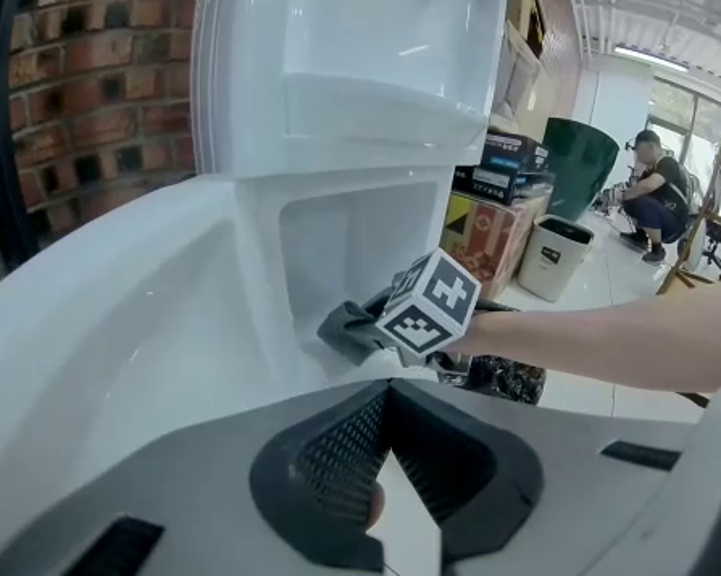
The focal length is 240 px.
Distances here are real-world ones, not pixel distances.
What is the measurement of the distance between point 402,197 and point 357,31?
23.2cm

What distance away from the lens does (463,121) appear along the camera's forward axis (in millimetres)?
175

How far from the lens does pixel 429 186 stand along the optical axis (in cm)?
30.7

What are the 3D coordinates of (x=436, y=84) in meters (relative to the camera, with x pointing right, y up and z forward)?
(0.075, 0.213, 0.193)

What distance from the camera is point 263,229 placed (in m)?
0.163

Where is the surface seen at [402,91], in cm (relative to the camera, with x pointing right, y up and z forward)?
(2.3, 12.2, 12.0)

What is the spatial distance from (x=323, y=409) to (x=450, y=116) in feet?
0.710

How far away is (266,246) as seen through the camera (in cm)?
17.3

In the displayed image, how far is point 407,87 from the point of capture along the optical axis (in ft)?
0.391

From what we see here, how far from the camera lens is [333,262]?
441 millimetres

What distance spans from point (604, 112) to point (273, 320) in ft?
17.755

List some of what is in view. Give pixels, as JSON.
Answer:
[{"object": "person", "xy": [663, 187]}, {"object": "cloth", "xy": [344, 325]}]

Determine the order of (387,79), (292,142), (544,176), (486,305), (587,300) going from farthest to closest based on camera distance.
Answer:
1. (587,300)
2. (544,176)
3. (486,305)
4. (387,79)
5. (292,142)

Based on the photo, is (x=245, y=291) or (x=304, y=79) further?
(x=245, y=291)

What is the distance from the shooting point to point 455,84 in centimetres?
20.2

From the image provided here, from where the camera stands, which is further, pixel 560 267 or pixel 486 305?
pixel 560 267

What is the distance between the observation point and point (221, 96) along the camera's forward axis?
0.102 meters

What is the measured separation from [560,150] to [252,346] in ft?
5.656
